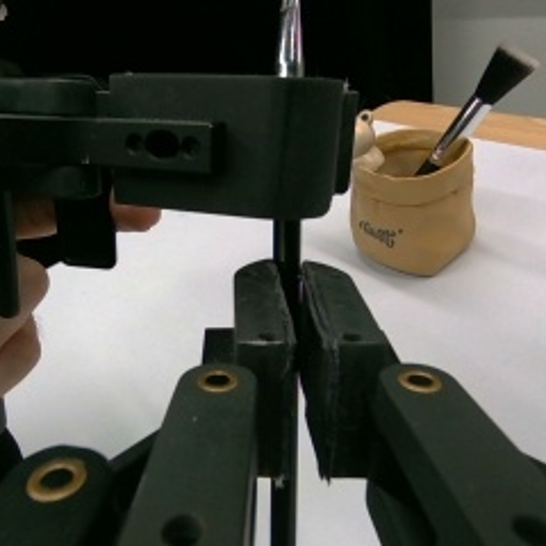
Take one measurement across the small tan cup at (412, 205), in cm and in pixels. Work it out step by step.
Actual size ≈ 10.1 cm
Endpoints: (412, 130), (412, 274)
Apparent size = 274 - 130 = 144 px
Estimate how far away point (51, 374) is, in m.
0.360
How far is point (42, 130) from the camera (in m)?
0.094
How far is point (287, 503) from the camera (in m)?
0.091
